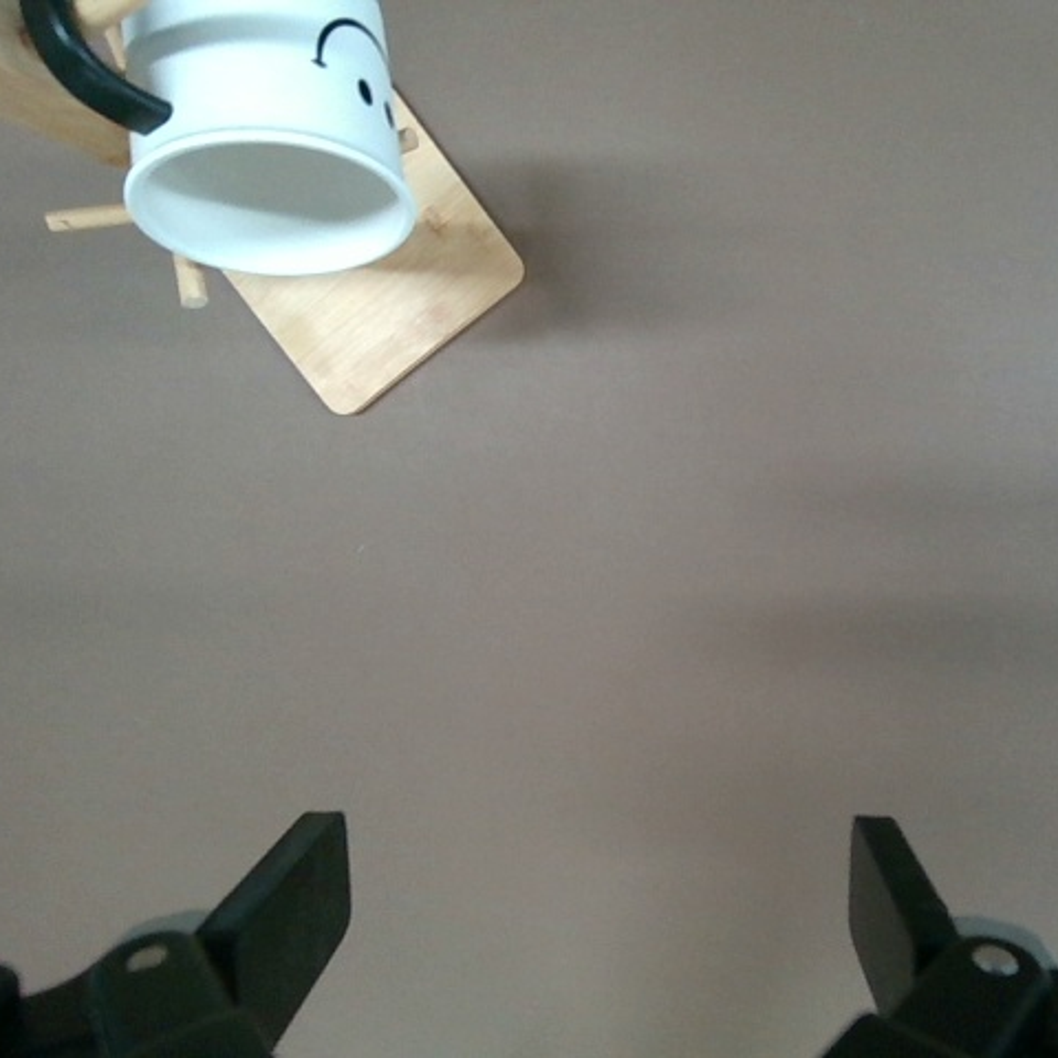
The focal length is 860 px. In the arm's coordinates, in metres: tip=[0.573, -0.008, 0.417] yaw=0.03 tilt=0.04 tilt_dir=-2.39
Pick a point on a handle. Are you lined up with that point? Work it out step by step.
Handle: at (95, 87)
Going straight down, the gripper lands at: (657, 558)
Gap right in the image ≈ -0.149 m
Gap up in the image ≈ 0.185 m
Image right, in the arm's axes = (cos(yaw), sin(yaw)) = (cos(0.03), sin(0.03)) = (1.000, 0.030)
Image up, in the arm's axes = (-sin(yaw), cos(yaw)) = (-0.030, 1.000)
Move = gap right × image right + gap up × image up = -0.149 × (1.000, 0.030) + 0.185 × (-0.030, 1.000) = (-0.155, 0.181) m
Target = tip + move = (0.573, -0.008) + (-0.155, 0.181) = (0.418, 0.173) m
Distance to move = √((-0.155)² + 0.181²) = 0.238 m
Lined up (within 0.02 m)? 0.238 ≥ 0.02, so no
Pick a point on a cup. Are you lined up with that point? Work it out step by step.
Cup: at (256, 111)
Going straight down, the gripper lands at: (657, 558)
Gap right in the image ≈ -0.109 m
Gap up in the image ≈ 0.181 m
Image right, in the arm's axes = (cos(yaw), sin(yaw)) = (cos(0.03), sin(0.03)) = (1.000, 0.030)
Image up, in the arm's axes = (-sin(yaw), cos(yaw)) = (-0.030, 1.000)
Move = gap right × image right + gap up × image up = -0.109 × (1.000, 0.030) + 0.181 × (-0.030, 1.000) = (-0.114, 0.178) m
Target = tip + move = (0.573, -0.008) + (-0.114, 0.178) = (0.459, 0.170) m
Distance to move = √((-0.114)² + 0.178²) = 0.211 m
Lined up (within 0.02 m)? 0.211 ≥ 0.02, so no
